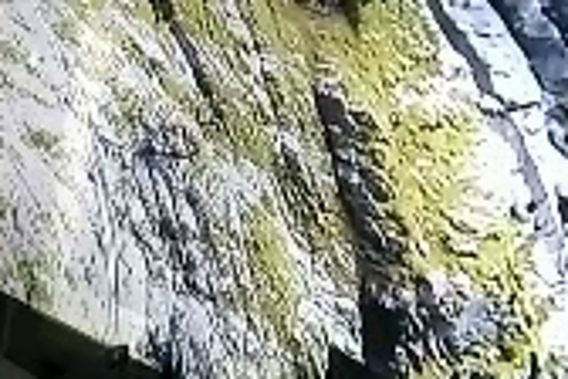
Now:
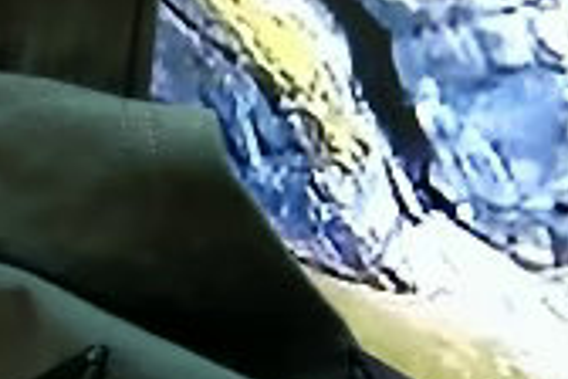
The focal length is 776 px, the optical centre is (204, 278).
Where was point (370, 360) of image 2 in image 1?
on the gripper
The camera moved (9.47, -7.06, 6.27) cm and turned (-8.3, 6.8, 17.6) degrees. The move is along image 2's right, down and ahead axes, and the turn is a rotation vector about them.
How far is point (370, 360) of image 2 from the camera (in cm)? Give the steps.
In image 1: it moves with the camera, so can't triangulate
Estimated depth ≈ 15.8 cm
